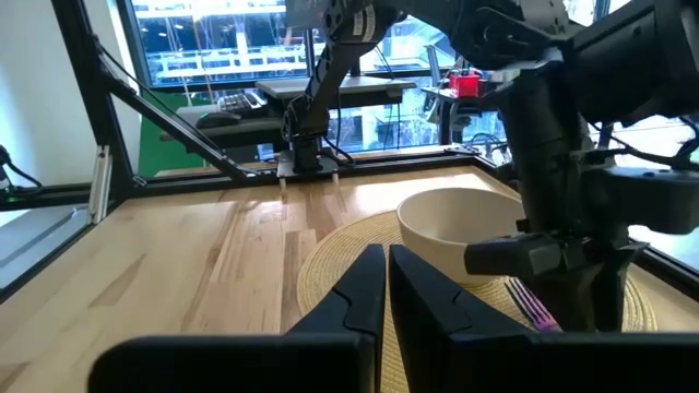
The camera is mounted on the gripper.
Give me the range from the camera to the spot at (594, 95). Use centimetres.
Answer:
22.3 centimetres.
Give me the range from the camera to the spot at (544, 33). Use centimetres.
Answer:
25.0 centimetres.
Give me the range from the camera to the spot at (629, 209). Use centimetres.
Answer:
21.7 centimetres.
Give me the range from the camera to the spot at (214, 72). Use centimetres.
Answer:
316.9 centimetres.
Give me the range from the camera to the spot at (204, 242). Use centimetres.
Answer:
50.6 centimetres.
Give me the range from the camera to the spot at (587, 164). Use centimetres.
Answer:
24.0 centimetres.
